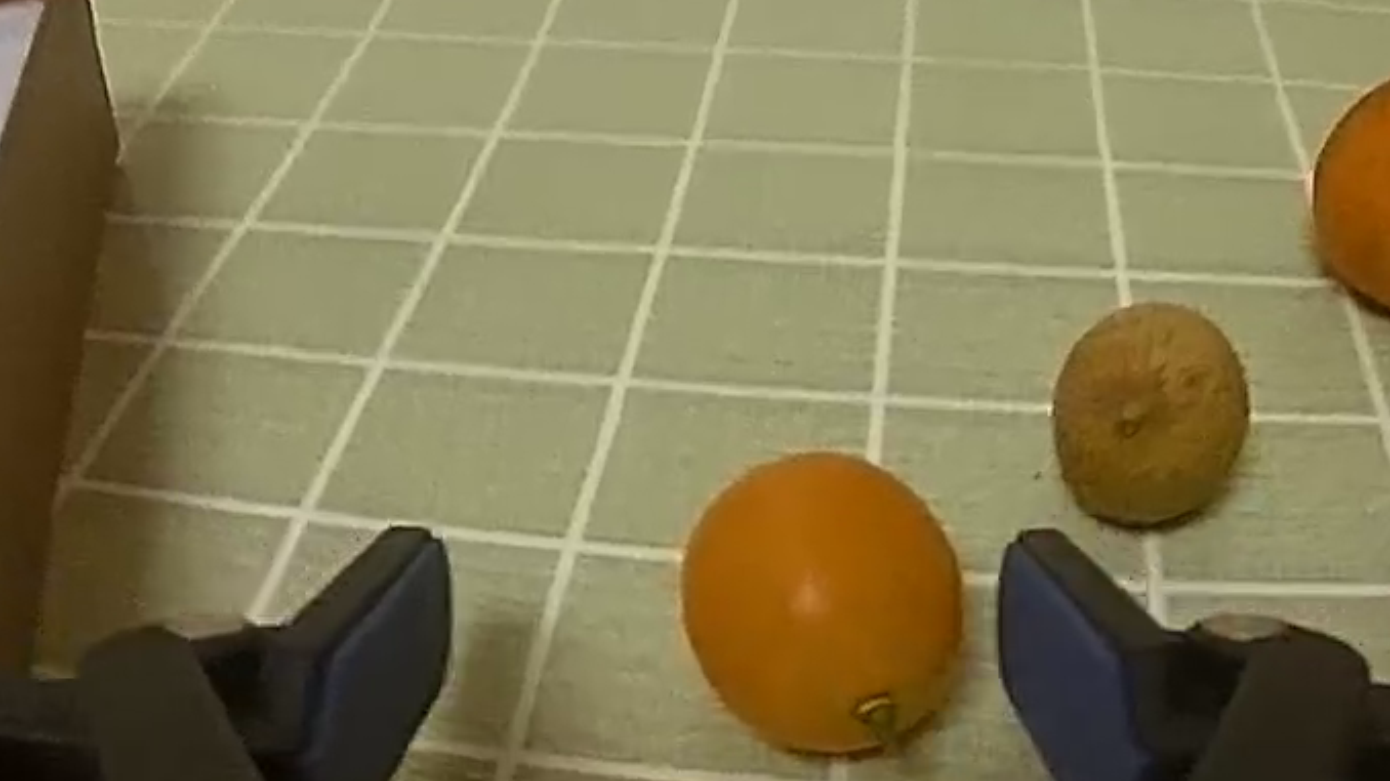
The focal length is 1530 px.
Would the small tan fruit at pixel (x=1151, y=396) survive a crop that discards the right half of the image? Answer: no
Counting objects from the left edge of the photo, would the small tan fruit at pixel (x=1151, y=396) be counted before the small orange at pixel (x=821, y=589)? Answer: no
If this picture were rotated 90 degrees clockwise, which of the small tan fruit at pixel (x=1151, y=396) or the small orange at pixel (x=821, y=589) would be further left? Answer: the small orange
